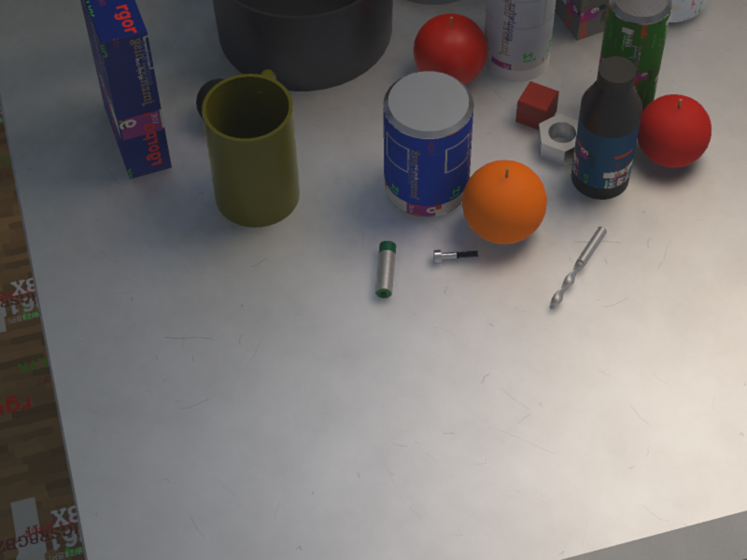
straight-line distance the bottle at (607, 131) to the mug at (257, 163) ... 0.29 m
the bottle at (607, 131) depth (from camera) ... 1.29 m
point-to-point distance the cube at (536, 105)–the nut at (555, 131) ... 0.03 m
